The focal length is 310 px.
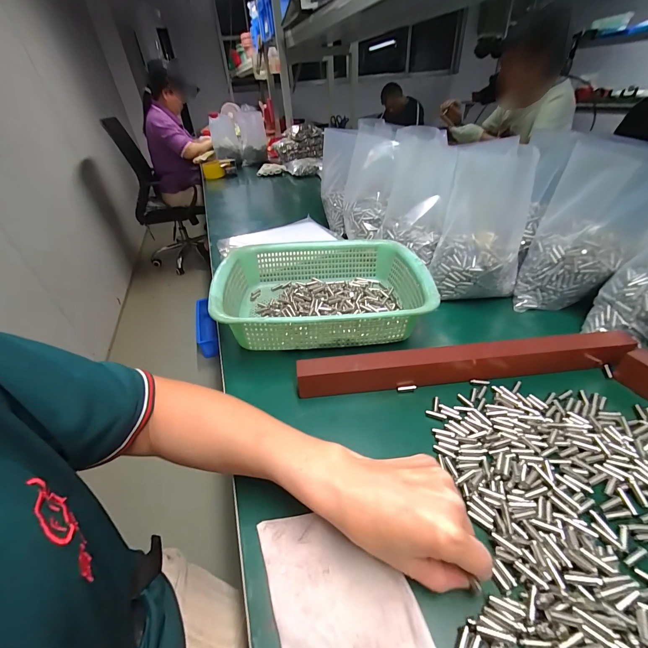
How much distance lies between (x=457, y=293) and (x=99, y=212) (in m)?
2.267

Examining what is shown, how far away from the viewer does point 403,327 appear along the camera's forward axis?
41.0 cm

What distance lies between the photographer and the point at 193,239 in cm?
241.9

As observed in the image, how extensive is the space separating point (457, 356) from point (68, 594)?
0.357 metres

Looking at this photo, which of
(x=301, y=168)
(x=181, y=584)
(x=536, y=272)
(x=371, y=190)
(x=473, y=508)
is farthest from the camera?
(x=301, y=168)

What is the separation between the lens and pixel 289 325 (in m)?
0.378

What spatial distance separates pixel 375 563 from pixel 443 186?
52.5 cm

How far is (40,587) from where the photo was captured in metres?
0.145

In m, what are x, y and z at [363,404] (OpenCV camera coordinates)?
(0.045, 0.092, 0.353)

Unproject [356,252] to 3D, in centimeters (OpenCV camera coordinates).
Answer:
(5.8, -12.6, 54.2)

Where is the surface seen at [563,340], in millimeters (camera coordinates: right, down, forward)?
(288, 20, 371)

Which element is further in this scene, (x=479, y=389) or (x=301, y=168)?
(x=301, y=168)

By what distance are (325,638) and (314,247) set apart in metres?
0.472

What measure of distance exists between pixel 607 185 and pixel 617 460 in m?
0.322

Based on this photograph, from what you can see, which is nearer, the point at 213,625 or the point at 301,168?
the point at 213,625

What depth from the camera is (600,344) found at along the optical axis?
1.201ft

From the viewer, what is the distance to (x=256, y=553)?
0.788 feet

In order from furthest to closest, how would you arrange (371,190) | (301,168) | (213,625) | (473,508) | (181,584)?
1. (301,168)
2. (371,190)
3. (181,584)
4. (213,625)
5. (473,508)

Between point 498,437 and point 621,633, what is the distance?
14.1 cm

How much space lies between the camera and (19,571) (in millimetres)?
142

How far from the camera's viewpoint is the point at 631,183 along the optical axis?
0.357 m

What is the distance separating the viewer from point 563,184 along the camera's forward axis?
1.471 feet

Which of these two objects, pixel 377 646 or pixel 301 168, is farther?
pixel 301 168
